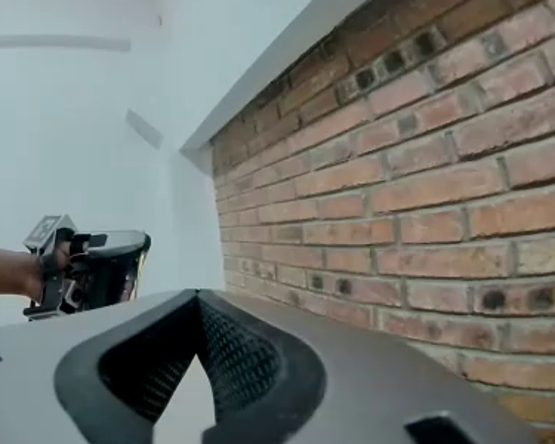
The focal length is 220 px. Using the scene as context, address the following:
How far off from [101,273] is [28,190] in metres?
0.88

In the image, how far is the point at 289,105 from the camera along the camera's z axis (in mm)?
564

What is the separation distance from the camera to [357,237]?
19.00 inches

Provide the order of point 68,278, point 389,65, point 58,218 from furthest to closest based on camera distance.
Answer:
point 389,65 > point 58,218 > point 68,278

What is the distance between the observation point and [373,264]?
1.511ft

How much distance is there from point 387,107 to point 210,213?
777 mm

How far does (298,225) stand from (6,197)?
116.4 cm

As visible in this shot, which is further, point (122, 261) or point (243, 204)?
point (243, 204)

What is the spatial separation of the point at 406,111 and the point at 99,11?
1.59 m

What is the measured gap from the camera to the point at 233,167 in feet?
2.70

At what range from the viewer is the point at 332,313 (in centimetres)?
54.7

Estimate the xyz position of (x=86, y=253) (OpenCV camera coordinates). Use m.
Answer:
(-0.235, 0.050, 0.216)

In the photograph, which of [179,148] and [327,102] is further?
[179,148]

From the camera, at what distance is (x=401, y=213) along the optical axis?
1.348 feet

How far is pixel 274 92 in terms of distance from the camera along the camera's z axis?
0.59 meters

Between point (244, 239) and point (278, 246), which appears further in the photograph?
point (244, 239)

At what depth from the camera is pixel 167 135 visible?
85.4cm

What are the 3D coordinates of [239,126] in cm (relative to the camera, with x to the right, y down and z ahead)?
(-12.6, -34.3, 75.4)

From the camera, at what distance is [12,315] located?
0.50 m

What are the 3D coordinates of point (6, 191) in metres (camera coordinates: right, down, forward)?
(-1.105, -0.082, 0.486)

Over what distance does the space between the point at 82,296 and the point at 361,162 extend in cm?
52.7

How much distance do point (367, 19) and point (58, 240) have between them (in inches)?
26.38

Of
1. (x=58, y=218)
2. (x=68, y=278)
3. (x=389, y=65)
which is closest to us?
(x=68, y=278)
